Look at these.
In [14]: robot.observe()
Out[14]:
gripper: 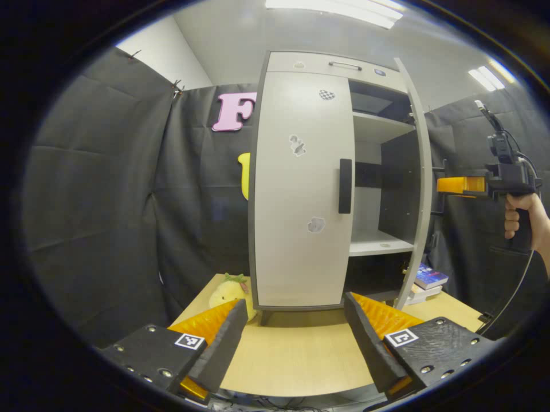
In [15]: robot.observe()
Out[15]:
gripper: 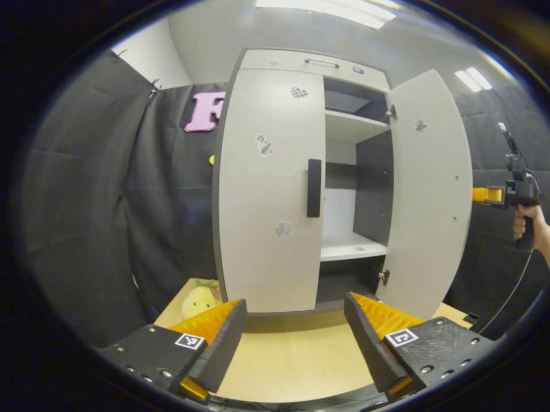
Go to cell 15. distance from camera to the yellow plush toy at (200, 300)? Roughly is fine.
about 501 mm

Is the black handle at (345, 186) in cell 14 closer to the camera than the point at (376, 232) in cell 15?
yes

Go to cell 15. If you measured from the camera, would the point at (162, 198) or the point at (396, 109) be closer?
the point at (396, 109)

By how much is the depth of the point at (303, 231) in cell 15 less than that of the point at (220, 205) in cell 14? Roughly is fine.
550 mm

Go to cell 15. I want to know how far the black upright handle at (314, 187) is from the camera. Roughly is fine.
about 412 mm

